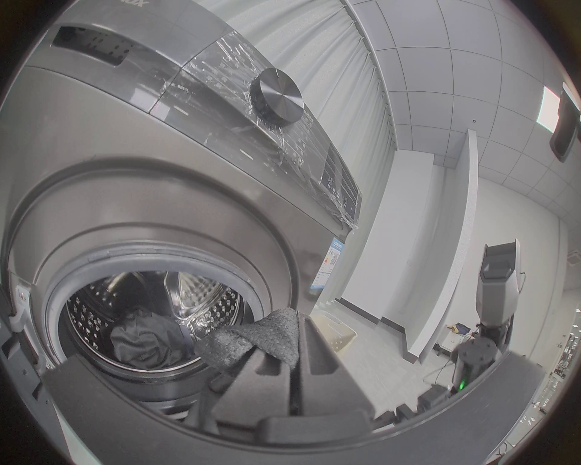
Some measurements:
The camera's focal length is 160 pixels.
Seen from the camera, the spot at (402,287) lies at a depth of 2009 mm.
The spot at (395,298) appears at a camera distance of 2017 mm.
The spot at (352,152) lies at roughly 1273 mm from the camera.
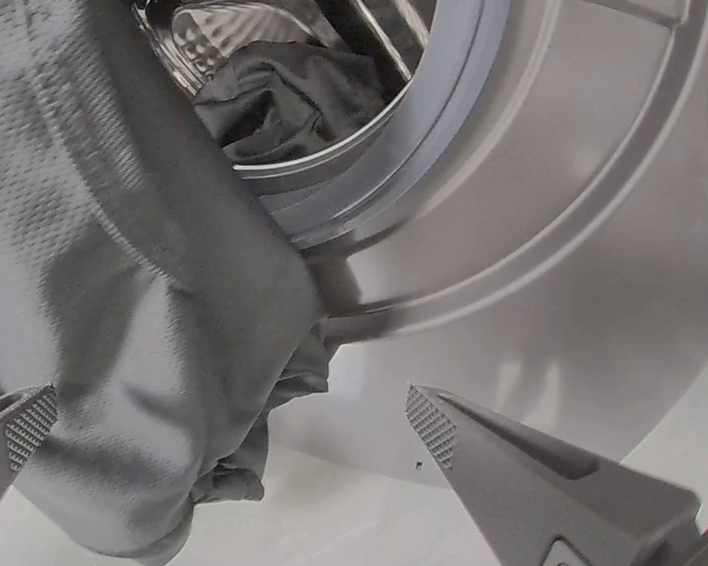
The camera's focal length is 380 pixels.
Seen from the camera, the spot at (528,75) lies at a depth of 116 mm.
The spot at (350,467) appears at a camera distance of 419 mm.
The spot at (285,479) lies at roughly 412 mm from the camera.
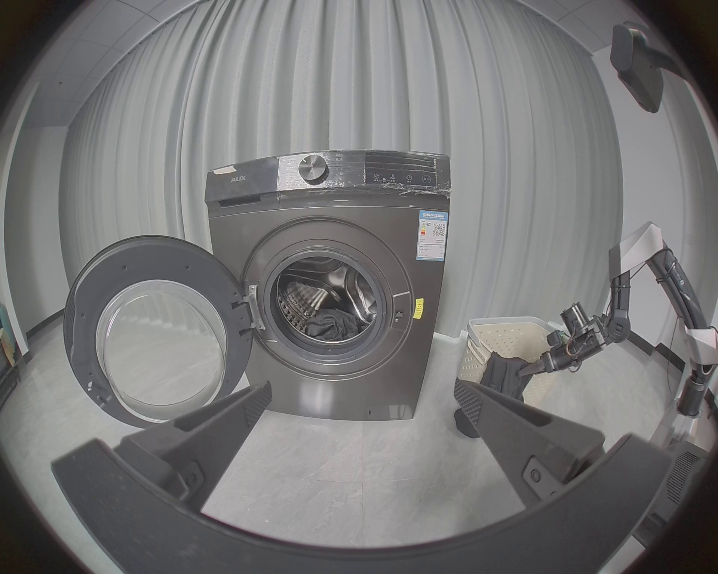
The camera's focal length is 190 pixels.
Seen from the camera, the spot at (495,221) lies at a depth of 903 mm.
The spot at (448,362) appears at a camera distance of 935 mm.
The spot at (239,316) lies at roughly 436 mm from the camera.
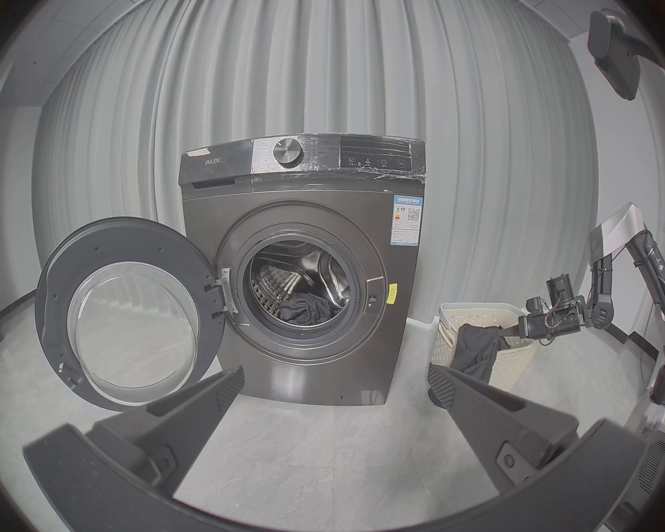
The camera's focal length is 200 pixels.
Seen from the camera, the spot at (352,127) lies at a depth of 823 mm.
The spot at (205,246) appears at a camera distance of 451 mm.
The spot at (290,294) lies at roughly 696 mm from the camera.
